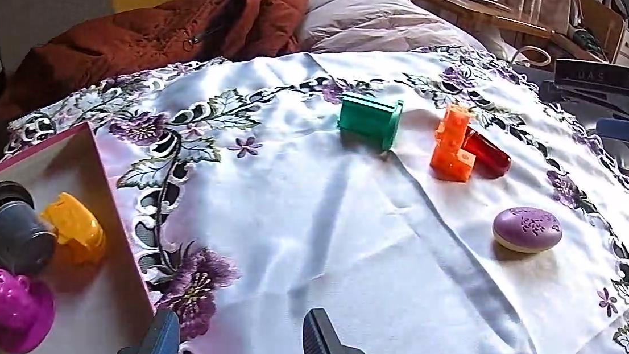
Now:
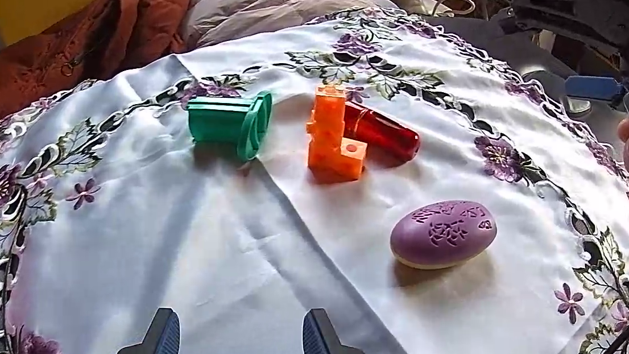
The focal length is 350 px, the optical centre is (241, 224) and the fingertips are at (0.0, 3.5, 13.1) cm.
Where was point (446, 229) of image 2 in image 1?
[532, 223]
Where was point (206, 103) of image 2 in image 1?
[356, 97]
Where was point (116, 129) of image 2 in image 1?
[268, 102]
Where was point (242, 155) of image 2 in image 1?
[385, 145]
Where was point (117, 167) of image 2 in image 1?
[274, 132]
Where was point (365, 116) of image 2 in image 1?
[473, 136]
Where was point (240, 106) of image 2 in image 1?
[385, 106]
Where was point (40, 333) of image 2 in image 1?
[212, 249]
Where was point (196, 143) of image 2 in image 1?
[341, 129]
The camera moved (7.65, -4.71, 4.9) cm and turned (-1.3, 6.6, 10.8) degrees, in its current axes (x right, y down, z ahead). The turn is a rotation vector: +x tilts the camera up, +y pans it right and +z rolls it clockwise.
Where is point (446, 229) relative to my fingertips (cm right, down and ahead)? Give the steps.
Match in image 1: (532, 223)
Lens distortion: too large to triangulate
Depth by eye ~ 17.1 cm
Right of the camera ~ 11.5 cm
Down from the camera ~ 0.3 cm
From the fingertips = (right, down, depth) - fingertips = (11.5, 0.3, 17.1) - (0.0, 3.5, 13.1) = (11.5, -3.2, 4.0) cm
Would the fingertips close on that exact spot? no
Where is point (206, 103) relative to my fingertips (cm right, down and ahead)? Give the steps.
Match in image 1: (356, 97)
Lens distortion: too large to triangulate
Depth by eye ~ 26.0 cm
Right of the camera ~ -2.7 cm
Down from the camera ~ -9.4 cm
From the fingertips = (right, down, depth) - fingertips = (-2.7, -9.4, 26.0) - (0.0, 3.5, 13.1) = (-2.7, -12.9, 12.9) cm
Would the fingertips close on that exact spot? no
